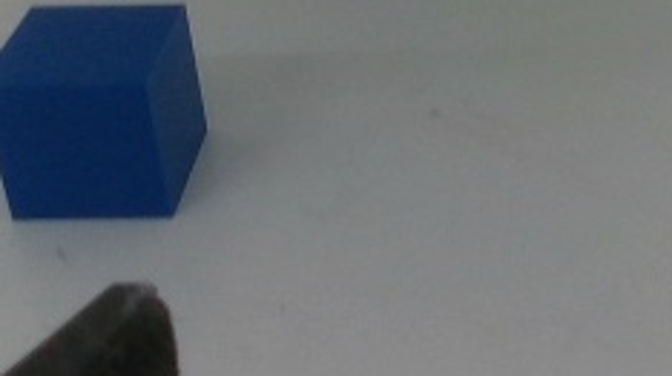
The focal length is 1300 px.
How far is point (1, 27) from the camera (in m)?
0.520
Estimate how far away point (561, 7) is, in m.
0.519
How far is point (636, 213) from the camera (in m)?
0.405
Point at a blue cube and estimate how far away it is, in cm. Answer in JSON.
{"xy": [93, 110], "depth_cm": 39.1}
